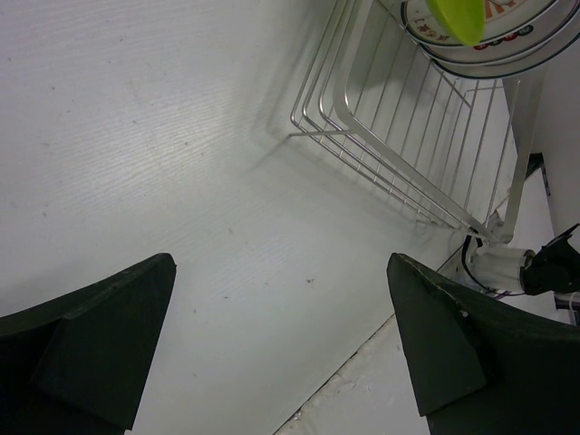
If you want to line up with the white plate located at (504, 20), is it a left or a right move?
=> Right
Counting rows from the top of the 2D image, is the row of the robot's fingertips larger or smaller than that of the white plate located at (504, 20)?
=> Larger
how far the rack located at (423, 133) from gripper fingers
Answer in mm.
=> 416 millimetres
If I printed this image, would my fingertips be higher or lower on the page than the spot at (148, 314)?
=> Higher
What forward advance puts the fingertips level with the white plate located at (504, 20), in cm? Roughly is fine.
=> 32 centimetres
